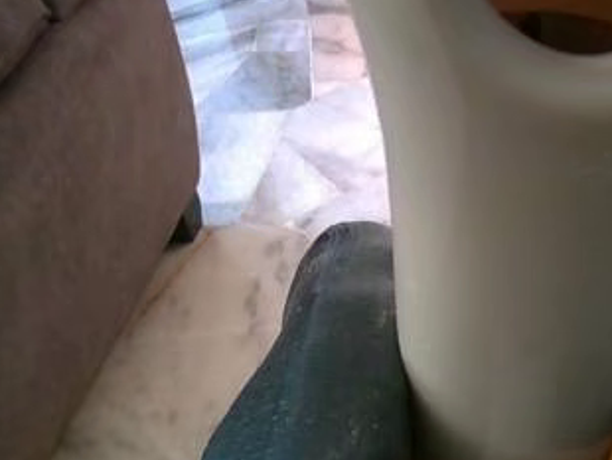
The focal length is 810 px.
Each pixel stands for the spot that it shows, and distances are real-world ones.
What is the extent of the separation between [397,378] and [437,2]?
34mm

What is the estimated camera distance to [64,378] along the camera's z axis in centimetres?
95.6

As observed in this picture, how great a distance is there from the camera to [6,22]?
0.903 m

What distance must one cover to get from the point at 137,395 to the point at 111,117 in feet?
1.230

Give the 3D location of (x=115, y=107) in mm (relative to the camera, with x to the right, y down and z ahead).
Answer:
(-226, -150, 1019)

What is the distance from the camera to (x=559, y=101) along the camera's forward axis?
0.072 m

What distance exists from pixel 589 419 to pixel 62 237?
92.3 cm

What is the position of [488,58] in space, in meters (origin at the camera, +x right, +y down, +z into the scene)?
(0.017, -0.016, 0.073)

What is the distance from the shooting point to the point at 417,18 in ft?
0.247

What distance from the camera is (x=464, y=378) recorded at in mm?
62

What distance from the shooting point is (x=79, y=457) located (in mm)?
1072

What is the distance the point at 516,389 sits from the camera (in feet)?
0.200

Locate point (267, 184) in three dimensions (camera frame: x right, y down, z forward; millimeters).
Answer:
(-62, -80, 1416)

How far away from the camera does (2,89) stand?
0.896 m

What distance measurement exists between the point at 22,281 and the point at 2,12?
285 mm

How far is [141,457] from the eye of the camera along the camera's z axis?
104.6cm
